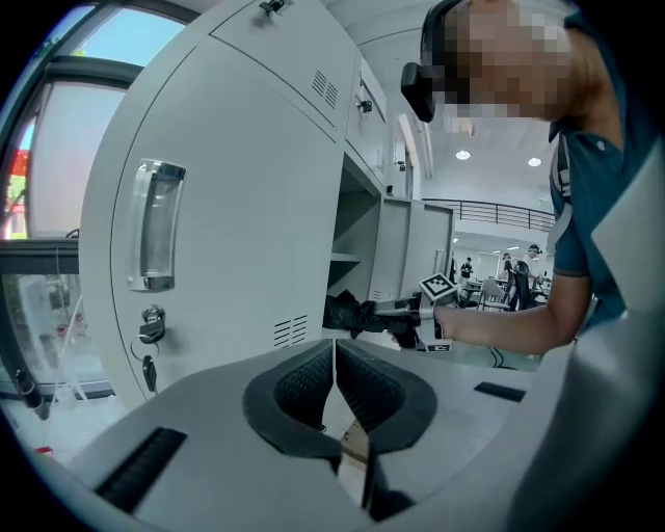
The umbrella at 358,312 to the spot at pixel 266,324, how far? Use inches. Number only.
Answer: 9.5
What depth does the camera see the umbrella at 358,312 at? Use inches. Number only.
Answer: 15.2
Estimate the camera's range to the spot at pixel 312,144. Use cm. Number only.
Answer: 22.6
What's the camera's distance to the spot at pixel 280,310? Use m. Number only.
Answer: 0.225
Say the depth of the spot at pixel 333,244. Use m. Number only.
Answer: 0.646
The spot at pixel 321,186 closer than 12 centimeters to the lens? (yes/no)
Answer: no
